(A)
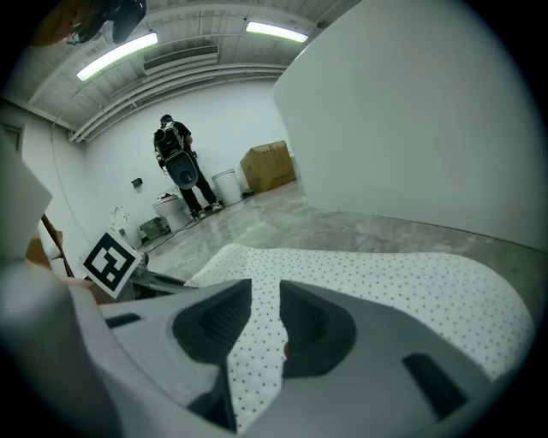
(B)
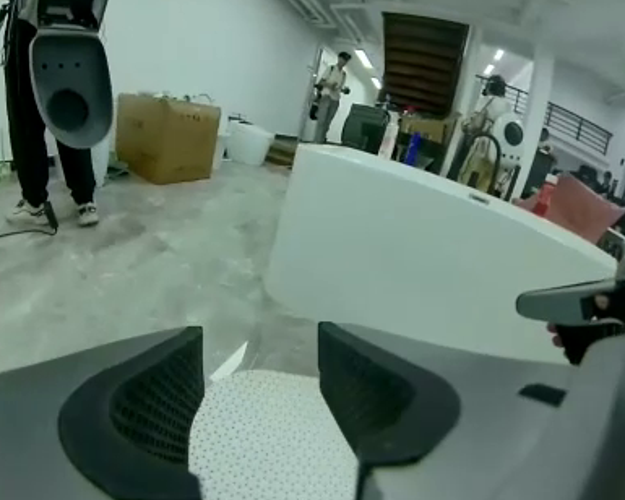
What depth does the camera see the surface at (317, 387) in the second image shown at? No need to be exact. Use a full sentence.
The distance between the lens and the surface at (317, 387) in the second image shown is 0.6 m.
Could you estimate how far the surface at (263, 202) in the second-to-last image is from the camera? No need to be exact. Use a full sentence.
The distance from the camera to the surface at (263, 202) in the second-to-last image is 1.1 m.
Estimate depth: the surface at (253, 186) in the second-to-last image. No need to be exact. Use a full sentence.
Judging by eye, the surface at (253, 186) in the second-to-last image is 2.2 m from the camera.
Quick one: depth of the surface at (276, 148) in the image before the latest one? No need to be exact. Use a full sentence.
The distance from the camera to the surface at (276, 148) in the image before the latest one is 1.7 m.
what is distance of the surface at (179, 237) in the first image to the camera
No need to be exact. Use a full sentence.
Looking through the camera, the surface at (179, 237) in the first image is about 1.0 m away.
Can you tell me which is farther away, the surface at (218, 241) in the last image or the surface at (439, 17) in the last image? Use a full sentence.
Between the surface at (218, 241) in the last image and the surface at (439, 17) in the last image, the more distant from the lens is the surface at (439, 17) in the last image.
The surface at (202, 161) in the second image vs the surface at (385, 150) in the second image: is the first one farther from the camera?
Yes.
